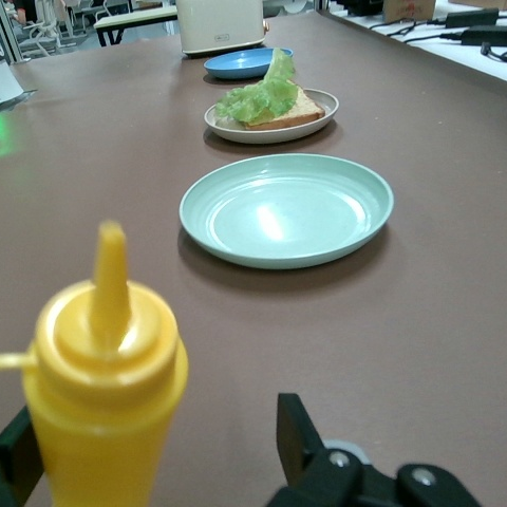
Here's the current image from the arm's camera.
which direction should the robot hand go, and how much, to face the yellow squeeze bottle straight on 1.3 cm to the left and 3.4 cm up.
Should the jaws be shifted right to match up with the mint green plate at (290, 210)? Reply YES or NO. YES
how far up or down should you move the gripper, in its own frame, to line up on the mint green plate? Offset is 7.5 cm up.
What is the projected distance from the fingertips to the mint green plate along the approach direction? 25.5 cm more.
